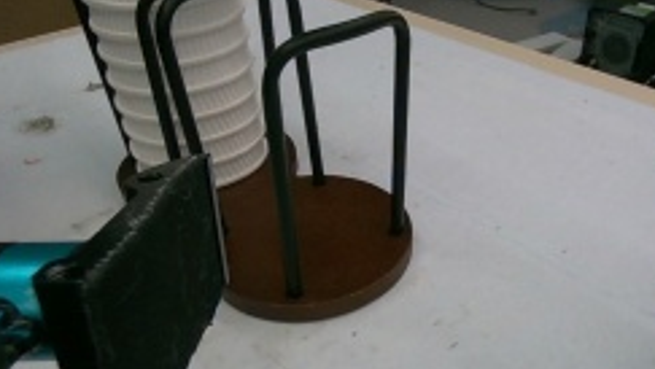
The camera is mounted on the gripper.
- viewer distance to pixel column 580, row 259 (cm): 28.5
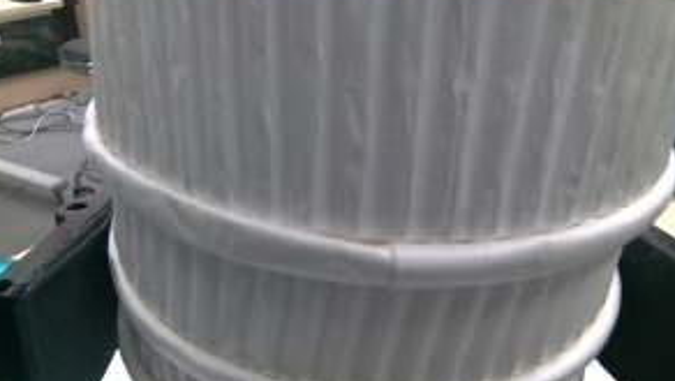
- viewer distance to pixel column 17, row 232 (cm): 143.5
